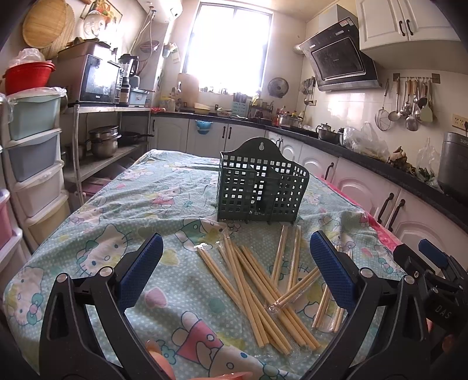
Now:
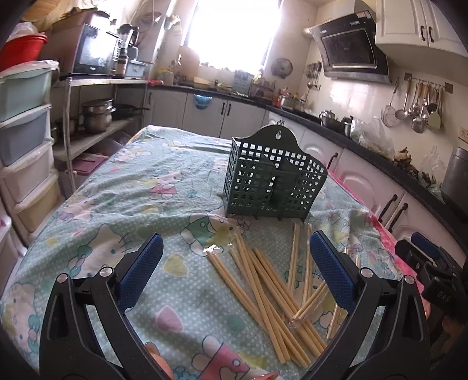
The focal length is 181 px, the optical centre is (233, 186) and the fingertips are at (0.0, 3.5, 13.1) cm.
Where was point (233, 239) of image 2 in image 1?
[221, 238]
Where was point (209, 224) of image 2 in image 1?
[201, 226]
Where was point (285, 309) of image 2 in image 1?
[267, 297]
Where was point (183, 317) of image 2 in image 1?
[169, 296]
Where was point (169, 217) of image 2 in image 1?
[165, 220]
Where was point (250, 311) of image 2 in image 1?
[232, 296]
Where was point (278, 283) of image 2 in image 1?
[261, 275]
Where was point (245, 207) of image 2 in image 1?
[234, 212]
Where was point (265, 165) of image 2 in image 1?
[248, 172]
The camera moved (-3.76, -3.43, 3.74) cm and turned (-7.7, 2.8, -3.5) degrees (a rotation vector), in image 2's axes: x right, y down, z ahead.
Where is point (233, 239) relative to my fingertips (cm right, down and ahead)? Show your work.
Same point in image 1: (221, 238)
Lens distortion: small
Corrected for the turn = (221, 238) rotated by (7.7, -2.8, 3.5) degrees = (210, 212)
Shift in y = 212 − 239 = -27 px
Pixels from centre = 212 − 186 = 26 px
Depth = (focal length × move down − pixels from centre × move ahead) ÷ shift = (181 × (-3.43) − 26 × 3.74) ÷ (-27) = (-620.83 − 97.24) ÷ (-27) = -718.07 ÷ (-27) = 26.6 cm
Right of the camera ≈ -0.1 cm
Down from the camera ≈ 8.0 cm
From the fingertips = (right, down, depth) − fingertips = (-0.1, 8.0, 26.6) − (0.0, 3.5, 13.1) = (-0.1, 4.5, 13.5) cm
Is that point where the fingertips would close? no
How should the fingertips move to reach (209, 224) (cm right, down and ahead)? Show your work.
Same point in image 1: (201, 226)
Lens distortion: small
Corrected for the turn = (201, 226) rotated by (7.7, -2.8, 3.5) degrees = (191, 199)
Shift in y = 199 − 224 = -25 px
Pixels from centre = 199 − 186 = 13 px
Depth = (focal length × move down − pixels from centre × move ahead) ÷ shift = (181 × (-3.43) − 13 × 3.74) ÷ (-25) = (-620.83 − 48.62) ÷ (-25) = -669.45 ÷ (-25) = 26.8 cm
Right of the camera = (x − centre x) × depth ÷ focal length = (209 − 233) × 26.8 ÷ 181 = -3.6 cm
Down from the camera = (y − centre y) × depth ÷ focal length = (224 − 186) × 26.8 ÷ 181 = 5.6 cm
From the fingertips = (right, down, depth) − fingertips = (-3.6, 5.6, 26.8) − (0.0, 3.5, 13.1) = (-3.6, 2.1, 13.7) cm
Is that point where the fingertips would close? no
